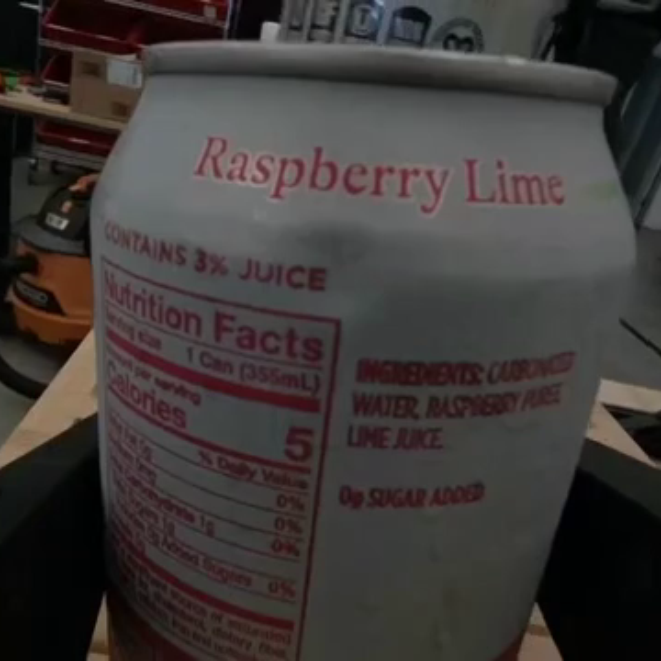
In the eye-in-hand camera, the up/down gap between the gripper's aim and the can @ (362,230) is 4.6 centimetres up.
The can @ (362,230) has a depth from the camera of 5.5 centimetres.
